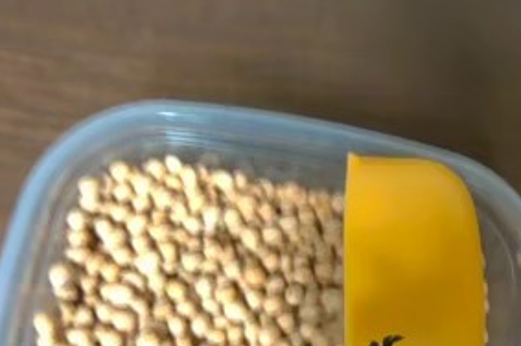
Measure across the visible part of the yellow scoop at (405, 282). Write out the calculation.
Physical span ~ 2.9 cm
Edges: (345, 282), (483, 282)
Span in the image = 483 - 345 = 138 px
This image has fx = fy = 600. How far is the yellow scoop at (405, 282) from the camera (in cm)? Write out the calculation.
Depth = focal length * physical span / span in the image = 600 * 2.9 / 138 = 12.6 cm
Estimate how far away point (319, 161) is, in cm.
19.2
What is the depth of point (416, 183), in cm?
13.0
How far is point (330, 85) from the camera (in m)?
0.271
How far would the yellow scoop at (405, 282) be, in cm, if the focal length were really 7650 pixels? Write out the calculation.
Depth = focal length * physical span / span in the image = 7650 * 2.9 / 138 = 160.8 cm
